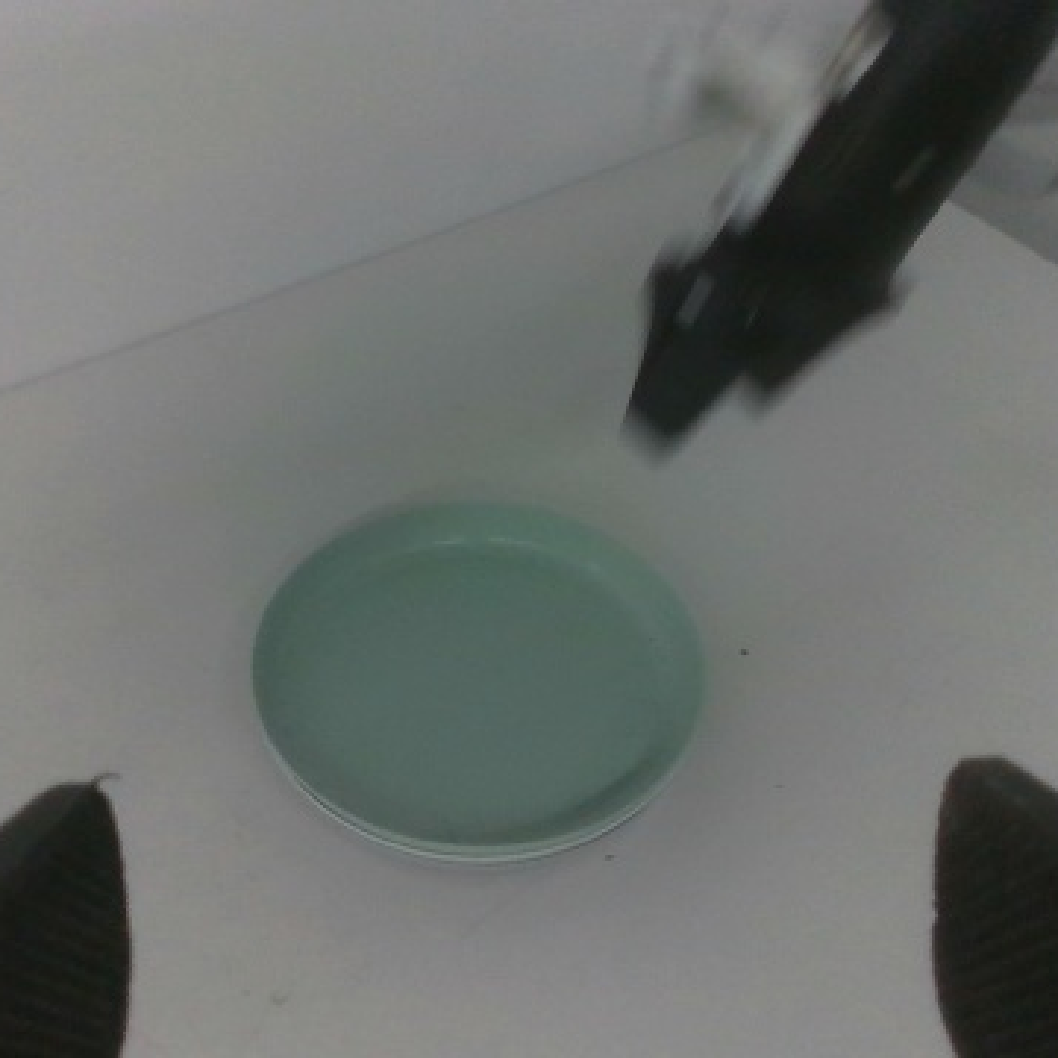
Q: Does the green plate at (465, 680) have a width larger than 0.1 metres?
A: Yes.
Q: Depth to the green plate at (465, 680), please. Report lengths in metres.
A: 0.567
